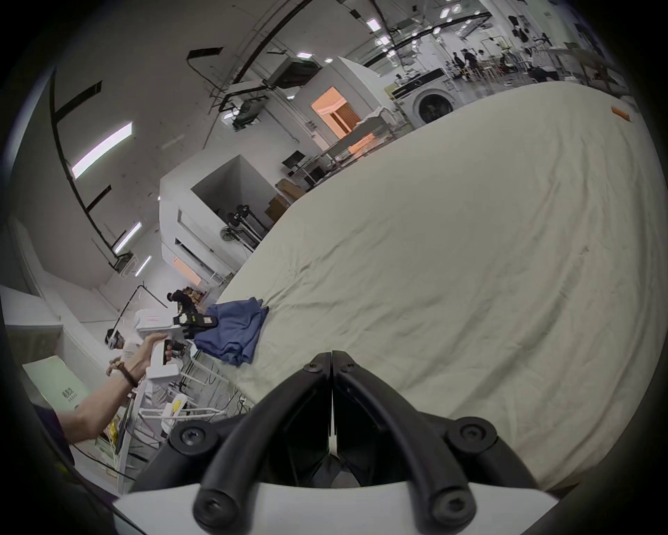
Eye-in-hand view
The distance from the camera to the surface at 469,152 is 12.7 inches.
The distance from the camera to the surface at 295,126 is 217.4 inches.
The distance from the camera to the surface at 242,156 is 188.3 inches.
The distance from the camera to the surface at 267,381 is 11.1 inches.
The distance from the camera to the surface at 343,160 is 240.7 inches.
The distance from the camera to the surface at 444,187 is 12.2 inches.
